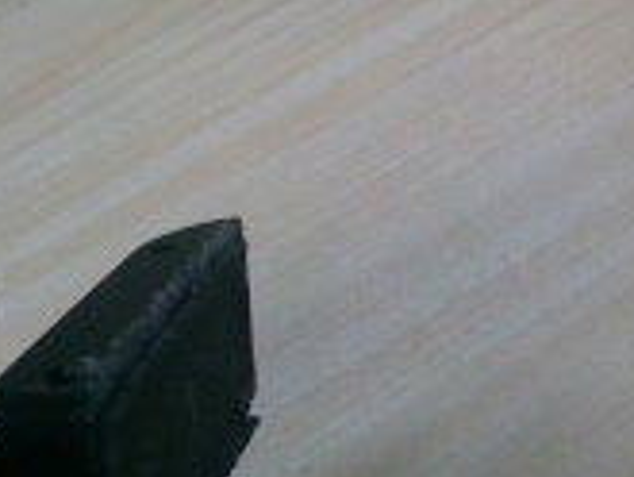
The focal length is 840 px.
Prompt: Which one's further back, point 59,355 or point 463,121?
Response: Between point 59,355 and point 463,121, the more distant from the lens is point 463,121.

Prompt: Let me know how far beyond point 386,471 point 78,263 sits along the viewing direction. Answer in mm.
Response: The distance from the camera to point 78,263 exceeds that to point 386,471 by 26 millimeters.

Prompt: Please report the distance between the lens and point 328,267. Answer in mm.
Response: The depth of point 328,267 is 146 millimeters.

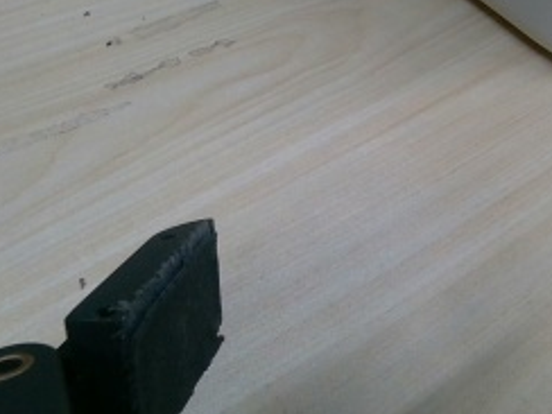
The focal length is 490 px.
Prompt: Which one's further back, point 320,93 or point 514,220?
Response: Between point 320,93 and point 514,220, the more distant from the lens is point 320,93.

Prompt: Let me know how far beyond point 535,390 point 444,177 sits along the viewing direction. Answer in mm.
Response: The distance from the camera to point 444,177 exceeds that to point 535,390 by 40 millimeters.

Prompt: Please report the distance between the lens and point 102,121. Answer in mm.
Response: The depth of point 102,121 is 189 millimeters.

